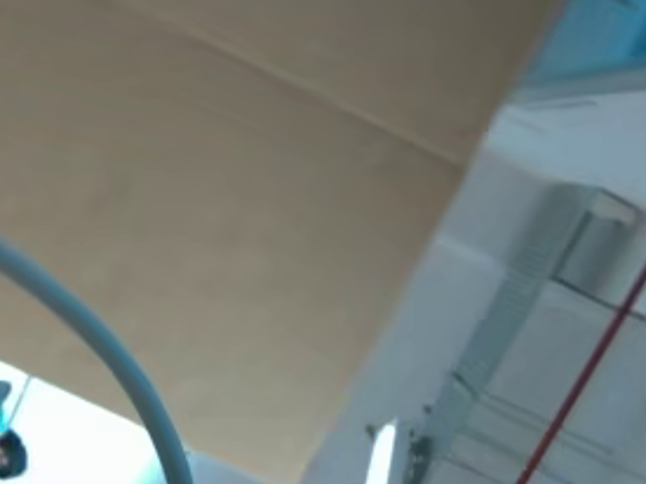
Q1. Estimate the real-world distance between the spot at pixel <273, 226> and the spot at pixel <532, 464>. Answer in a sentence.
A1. They're about 2.560 m apart.

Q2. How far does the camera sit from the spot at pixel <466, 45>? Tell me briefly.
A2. 0.809 m or so.

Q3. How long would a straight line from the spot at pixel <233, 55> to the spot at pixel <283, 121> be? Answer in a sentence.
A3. My estimate is 0.083 m.

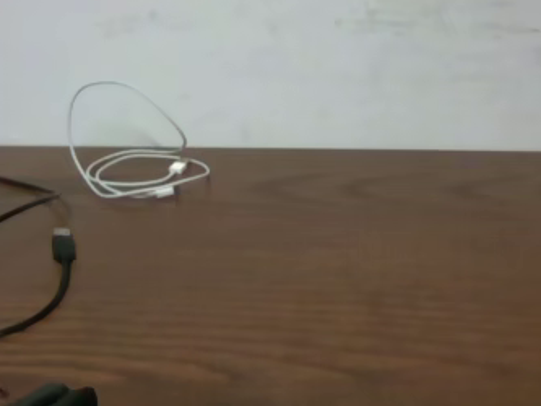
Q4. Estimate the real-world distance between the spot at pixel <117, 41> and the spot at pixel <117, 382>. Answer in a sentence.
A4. They're about 0.384 m apart.

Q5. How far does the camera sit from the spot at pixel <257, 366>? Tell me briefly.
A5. 0.326 m or so.

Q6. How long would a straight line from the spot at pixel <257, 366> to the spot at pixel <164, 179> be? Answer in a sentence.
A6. My estimate is 0.276 m.

